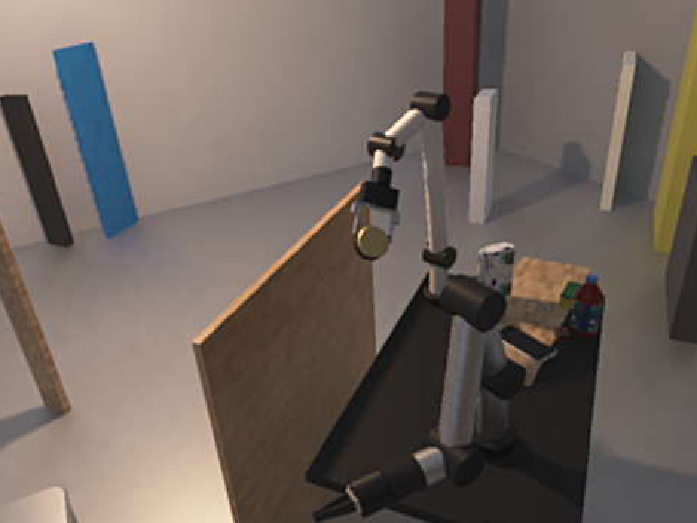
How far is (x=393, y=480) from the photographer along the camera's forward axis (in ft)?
3.403

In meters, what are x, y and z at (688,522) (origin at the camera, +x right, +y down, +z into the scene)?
(1.040, 0.801, 1.861)

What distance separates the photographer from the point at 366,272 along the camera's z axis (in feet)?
6.681

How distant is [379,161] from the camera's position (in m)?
1.538

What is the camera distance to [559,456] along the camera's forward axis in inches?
49.36

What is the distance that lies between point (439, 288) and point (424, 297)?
0.061 m

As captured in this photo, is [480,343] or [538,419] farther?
[538,419]

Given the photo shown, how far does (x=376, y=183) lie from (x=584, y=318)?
658mm

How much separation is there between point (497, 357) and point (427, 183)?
2.049 ft

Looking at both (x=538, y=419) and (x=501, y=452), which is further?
(x=538, y=419)

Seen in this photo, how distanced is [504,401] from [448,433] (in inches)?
7.86

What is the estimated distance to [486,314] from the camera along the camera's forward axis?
1.041 metres

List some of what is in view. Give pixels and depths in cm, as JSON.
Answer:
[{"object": "bottle", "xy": [587, 308], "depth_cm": 157.6}, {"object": "phone", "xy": [526, 343], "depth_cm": 159.1}, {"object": "can", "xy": [372, 242], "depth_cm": 148.0}, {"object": "box", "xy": [497, 266], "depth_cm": 172.0}]

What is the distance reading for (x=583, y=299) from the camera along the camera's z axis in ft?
5.158

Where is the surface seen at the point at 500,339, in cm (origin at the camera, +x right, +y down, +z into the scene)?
(28.5, 14.8, 112.4)

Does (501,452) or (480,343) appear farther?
(501,452)

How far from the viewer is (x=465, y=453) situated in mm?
1045

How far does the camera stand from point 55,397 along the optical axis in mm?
2387
